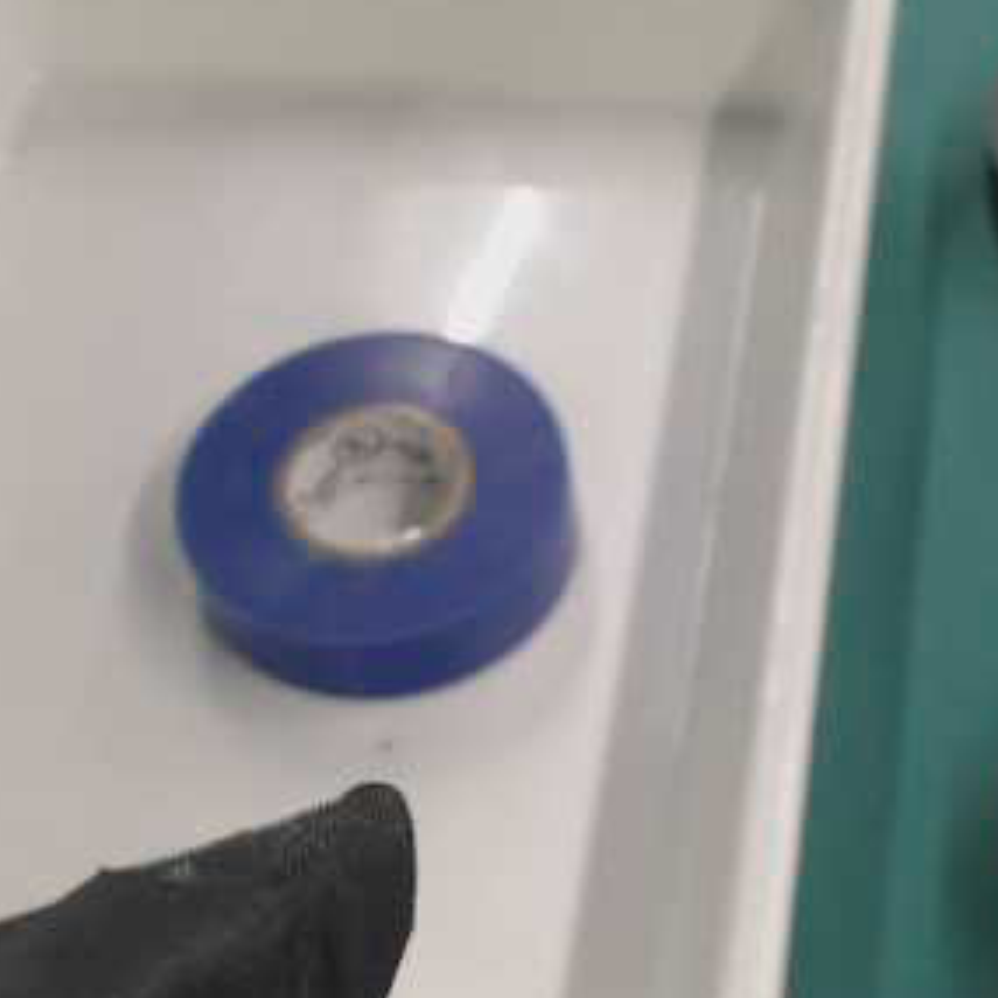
Input: width of the blue tape roll at column 372, row 502?
[A] 73 mm [B] 121 mm
Output: A
Input: Give the depth of the blue tape roll at column 372, row 502 relative to the camera.
[A] 428 mm [B] 269 mm [C] 679 mm [D] 1080 mm
Output: A
